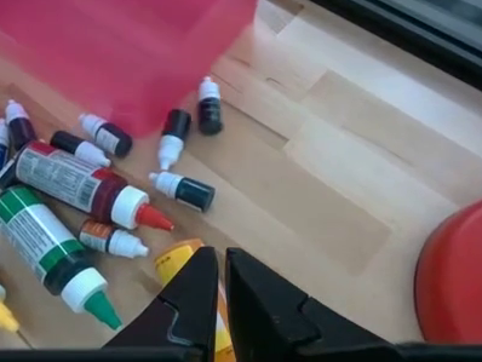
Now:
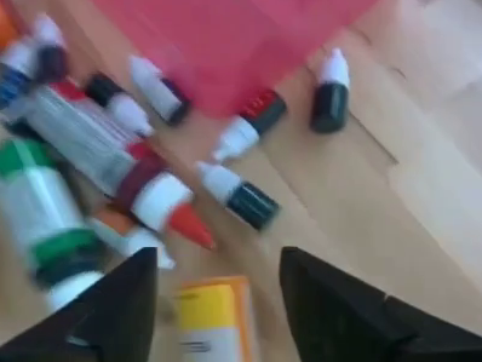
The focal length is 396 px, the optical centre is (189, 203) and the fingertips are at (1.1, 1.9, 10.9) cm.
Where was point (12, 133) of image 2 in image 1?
[4, 188]
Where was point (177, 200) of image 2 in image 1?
[139, 203]
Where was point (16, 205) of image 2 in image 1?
[21, 235]
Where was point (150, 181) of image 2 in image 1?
[117, 193]
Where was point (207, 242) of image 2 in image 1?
[168, 226]
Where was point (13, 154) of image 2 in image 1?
[12, 197]
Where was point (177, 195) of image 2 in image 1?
[138, 199]
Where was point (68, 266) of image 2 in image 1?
[71, 269]
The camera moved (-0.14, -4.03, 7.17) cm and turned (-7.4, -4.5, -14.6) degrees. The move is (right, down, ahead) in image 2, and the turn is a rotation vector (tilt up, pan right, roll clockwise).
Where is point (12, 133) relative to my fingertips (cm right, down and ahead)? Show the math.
Match in image 1: (4, 188)
Lens distortion: small
With the camera's turn undone = (4, 188) rotated by (7.4, 4.5, 14.6) degrees = (53, 96)
Shift in x = 53 - 12 = 41 px
Pixels from centre = 53 - 189 = -136 px
Depth = (focal length * move right - pixels from centre * move ahead) / shift = (396 * (-0.14) - (-136) * 7.17) / 41 = (-55.44 - (-975.12)) / 41 = 919.68 / 41 = 22.4 cm
Right of the camera = (x - centre x) * depth / focal length = (12 - 189) * 22.4 / 396 = -10.0 cm
Down from the camera = (y - centre y) * depth / focal length = (133 - 203) * 22.4 / 396 = -4.0 cm
From the fingertips = (right, down, depth) - fingertips = (-10.0, -4.0, 22.4) - (1.1, 1.9, 10.9) = (-11.1, -5.9, 11.5) cm
Between the fingers? no
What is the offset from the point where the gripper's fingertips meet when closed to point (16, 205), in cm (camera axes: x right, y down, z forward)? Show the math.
Match in image 1: (21, 235)
Lens distortion: small
With the camera's turn undone = (21, 235) rotated by (7.4, 4.5, 14.6) degrees = (59, 146)
Shift in y = 146 - 205 = -59 px
Pixels from centre = 146 - 203 = -57 px
Depth = (focal length * move down - pixels from centre * move ahead) / shift = (396 * (-4.03) - (-57) * 7.17) / (-59) = (-1595.88 - (-408.69)) / (-59) = -1187.19 / (-59) = 20.1 cm
Right of the camera = (x - centre x) * depth / focal length = (16 - 189) * 20.1 / 396 = -8.8 cm
Down from the camera = (y - centre y) * depth / focal length = (205 - 203) * 20.1 / 396 = 0.1 cm
From the fingertips = (right, down, depth) - fingertips = (-8.8, 0.1, 20.1) - (1.1, 1.9, 10.9) = (-9.9, -1.8, 9.2) cm
Between the fingers? no
